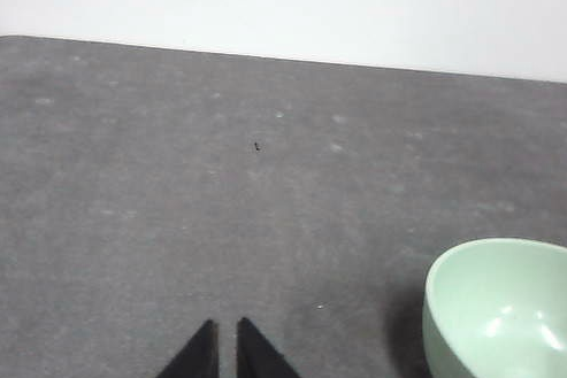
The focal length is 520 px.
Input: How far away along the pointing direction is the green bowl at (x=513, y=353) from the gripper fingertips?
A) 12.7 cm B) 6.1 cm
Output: A) 12.7 cm
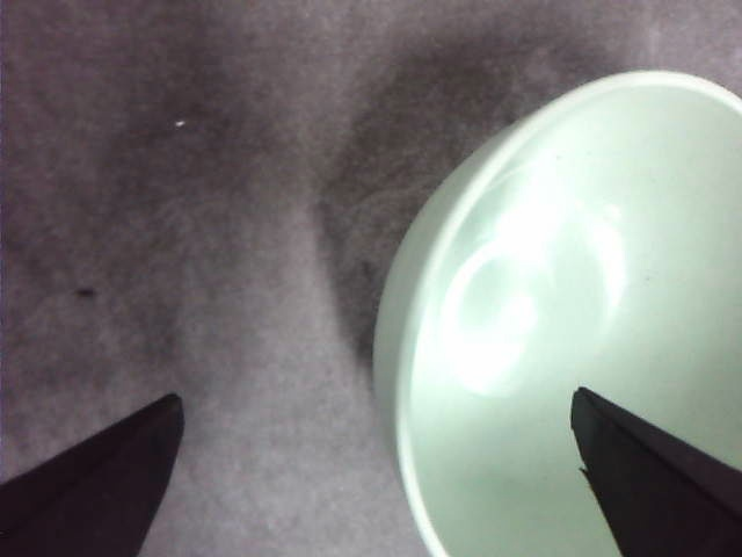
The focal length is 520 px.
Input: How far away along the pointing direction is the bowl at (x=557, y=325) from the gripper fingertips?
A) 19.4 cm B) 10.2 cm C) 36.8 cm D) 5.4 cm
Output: D) 5.4 cm
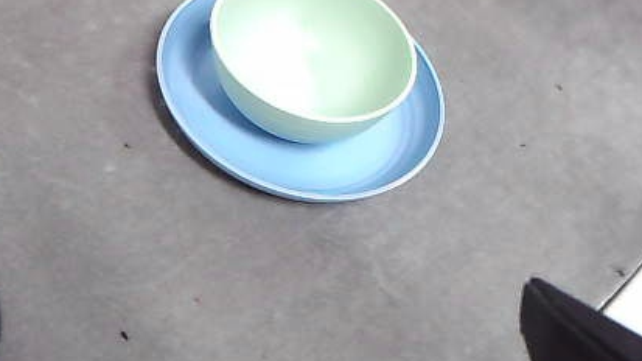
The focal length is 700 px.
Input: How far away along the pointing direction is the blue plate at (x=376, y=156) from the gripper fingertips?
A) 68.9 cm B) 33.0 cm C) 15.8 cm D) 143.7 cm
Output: B) 33.0 cm
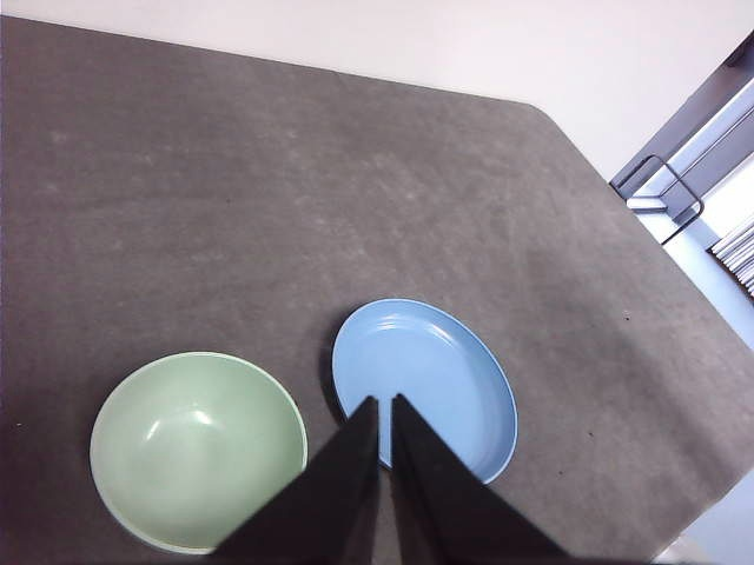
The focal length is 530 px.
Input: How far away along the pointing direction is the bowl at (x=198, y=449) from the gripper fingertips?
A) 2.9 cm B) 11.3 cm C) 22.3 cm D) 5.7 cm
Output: C) 22.3 cm
